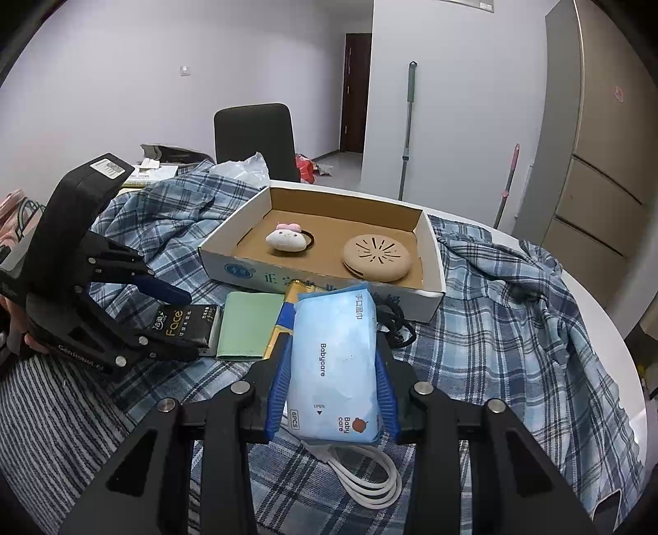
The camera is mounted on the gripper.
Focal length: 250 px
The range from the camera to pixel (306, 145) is 118.9 inches.
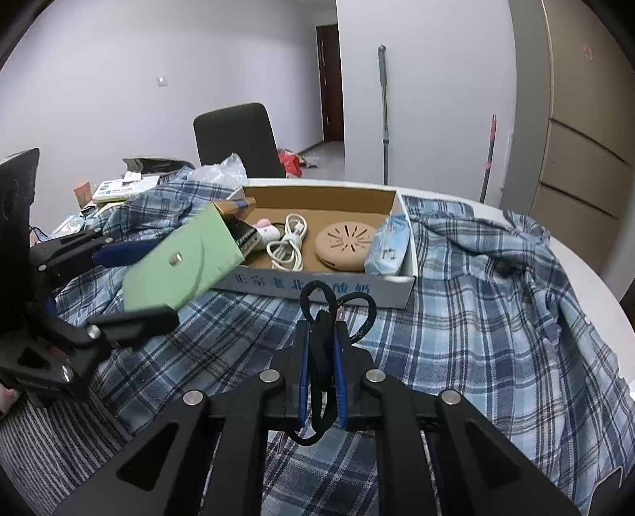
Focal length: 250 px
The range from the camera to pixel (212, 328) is 8.3 inches.
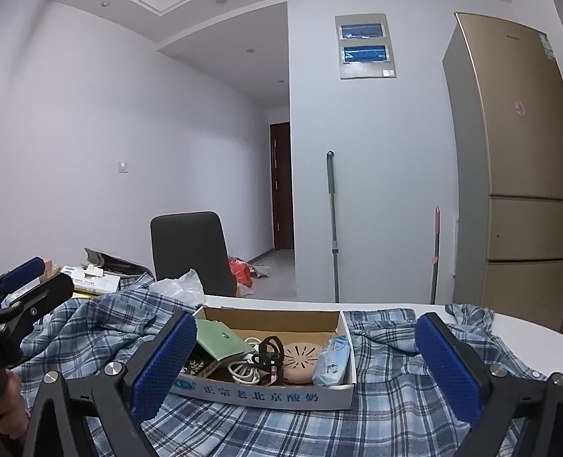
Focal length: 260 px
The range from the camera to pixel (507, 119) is 25.4 inches.
